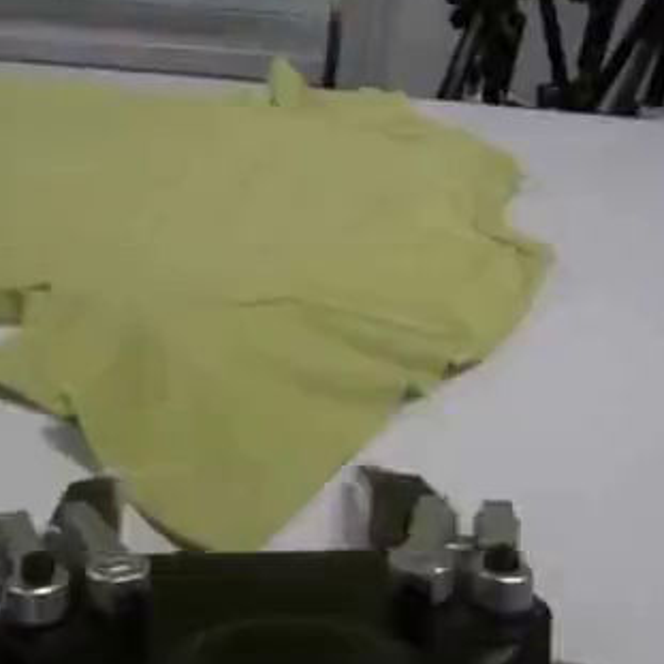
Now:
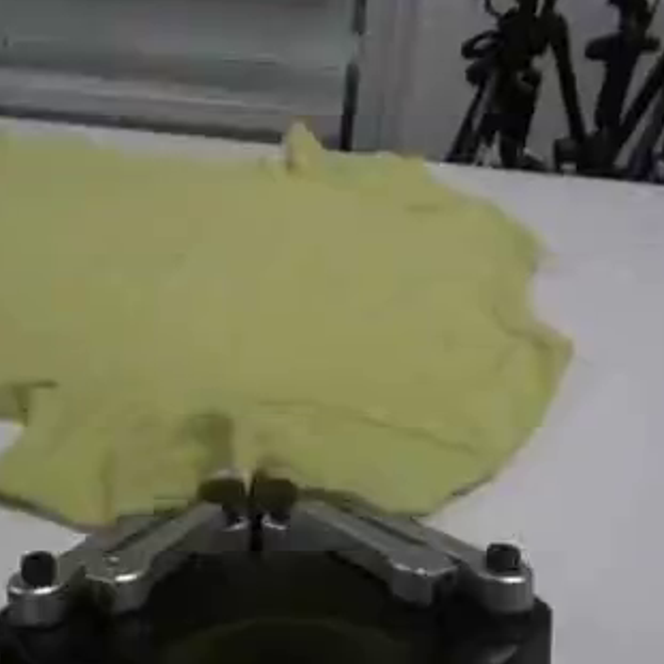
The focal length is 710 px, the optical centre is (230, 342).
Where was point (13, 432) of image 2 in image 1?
[0, 335]
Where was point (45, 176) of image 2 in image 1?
[26, 110]
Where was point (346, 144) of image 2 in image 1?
[330, 82]
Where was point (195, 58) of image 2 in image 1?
[176, 8]
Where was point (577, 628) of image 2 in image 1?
[553, 494]
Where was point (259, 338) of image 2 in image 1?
[243, 250]
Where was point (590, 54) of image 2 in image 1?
out of view
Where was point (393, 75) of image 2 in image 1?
[377, 25]
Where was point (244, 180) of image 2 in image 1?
[227, 113]
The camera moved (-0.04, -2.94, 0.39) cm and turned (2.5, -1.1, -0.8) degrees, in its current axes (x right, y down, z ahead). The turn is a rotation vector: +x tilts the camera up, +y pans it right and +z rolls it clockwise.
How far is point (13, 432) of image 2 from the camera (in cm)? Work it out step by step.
Same point in image 1: (0, 335)
Lens distortion: small
Without the rotation = (0, 335) rotated by (-2.5, 1.1, 0.8) degrees = (15, 363)
Disparity in y = 363 - 432 = -69 px
Pixels from centre = 363 - 342 = 21 px
Depth = (focal length * move down - pixels from centre * move ahead) / disparity = (710 * (-2.94) - 21 * 0.39) / (-69) = (-2087.4 - 8.19) / (-69) = -2095.59 / (-69) = 30.4 cm
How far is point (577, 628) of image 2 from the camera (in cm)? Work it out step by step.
Same point in image 1: (553, 494)
Lens distortion: small
Without the rotation = (553, 494) rotated by (-2.5, 1.1, 0.8) degrees = (571, 533)
Disparity in y = 533 - 628 = -95 px
Pixels from centre = 533 - 342 = 191 px
Depth = (focal length * move down - pixels from centre * move ahead) / disparity = (710 * (-2.94) - 191 * 0.39) / (-95) = (-2087.4 - 74.49) / (-95) = -2161.89 / (-95) = 22.8 cm
